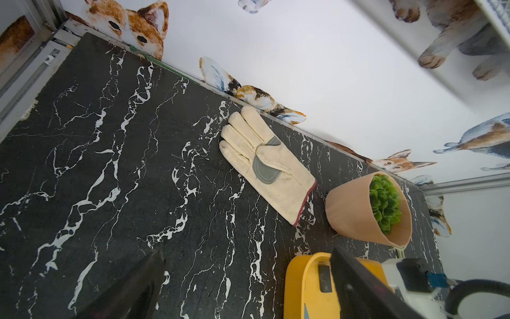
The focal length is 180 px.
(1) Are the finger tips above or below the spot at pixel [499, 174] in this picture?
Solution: Below
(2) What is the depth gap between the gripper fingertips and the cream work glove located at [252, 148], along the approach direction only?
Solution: 285 millimetres
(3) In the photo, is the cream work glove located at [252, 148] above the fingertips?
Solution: Yes
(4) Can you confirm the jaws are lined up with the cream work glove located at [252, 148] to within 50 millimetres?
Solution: No
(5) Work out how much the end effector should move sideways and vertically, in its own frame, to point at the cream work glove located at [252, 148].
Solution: Right by 6 millimetres / down by 72 millimetres
